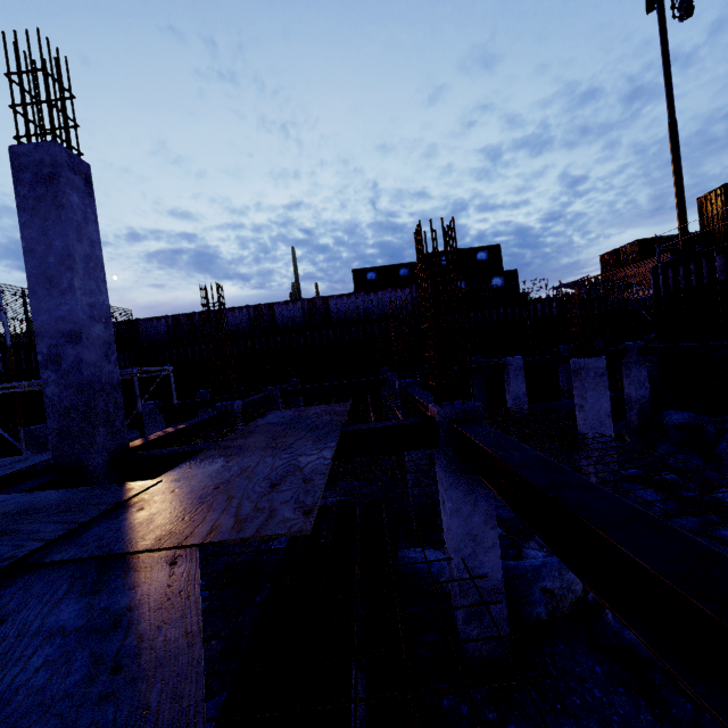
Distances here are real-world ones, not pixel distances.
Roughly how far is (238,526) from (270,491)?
530mm

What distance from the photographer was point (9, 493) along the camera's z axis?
3.76 metres

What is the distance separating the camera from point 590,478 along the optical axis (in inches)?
396

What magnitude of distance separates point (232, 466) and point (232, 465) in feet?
0.15

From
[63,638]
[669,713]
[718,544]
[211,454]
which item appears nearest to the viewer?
[63,638]

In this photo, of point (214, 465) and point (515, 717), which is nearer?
point (214, 465)

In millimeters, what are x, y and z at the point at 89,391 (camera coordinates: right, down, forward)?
(-3532, 358, 4680)

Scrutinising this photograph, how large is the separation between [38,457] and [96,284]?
2873mm

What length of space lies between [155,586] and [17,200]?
18.0 feet

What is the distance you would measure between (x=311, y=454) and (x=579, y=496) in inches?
92.9

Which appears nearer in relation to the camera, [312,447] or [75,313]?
[312,447]

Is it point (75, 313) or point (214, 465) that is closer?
point (214, 465)

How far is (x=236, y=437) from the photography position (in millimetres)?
5113

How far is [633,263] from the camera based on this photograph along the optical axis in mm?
34500

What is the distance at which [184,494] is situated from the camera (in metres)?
2.89

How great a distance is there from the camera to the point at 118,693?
3.67 feet

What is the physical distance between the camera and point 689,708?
4.53 m

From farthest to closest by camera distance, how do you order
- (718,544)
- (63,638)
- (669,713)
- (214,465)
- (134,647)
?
(718,544) → (669,713) → (214,465) → (63,638) → (134,647)

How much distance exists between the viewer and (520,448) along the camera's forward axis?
3.14 meters

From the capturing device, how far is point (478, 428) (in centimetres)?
407

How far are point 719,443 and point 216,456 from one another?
51.3ft

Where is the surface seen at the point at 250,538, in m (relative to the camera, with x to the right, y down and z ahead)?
(-0.63, 0.96, 2.01)

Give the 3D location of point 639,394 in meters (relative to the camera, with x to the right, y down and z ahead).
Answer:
(11.24, 1.23, 14.84)
